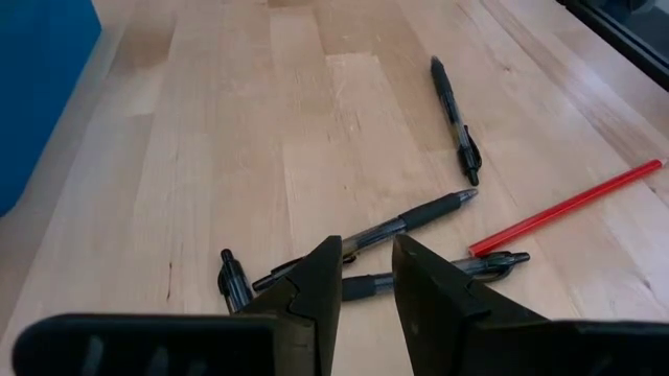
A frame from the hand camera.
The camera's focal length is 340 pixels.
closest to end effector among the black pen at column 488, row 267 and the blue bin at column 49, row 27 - the black pen
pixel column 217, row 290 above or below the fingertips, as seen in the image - below
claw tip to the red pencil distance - 4.8 inches
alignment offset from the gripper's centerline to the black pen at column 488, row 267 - right 2.7 inches; down 1.7 inches
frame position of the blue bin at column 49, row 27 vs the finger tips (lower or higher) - higher
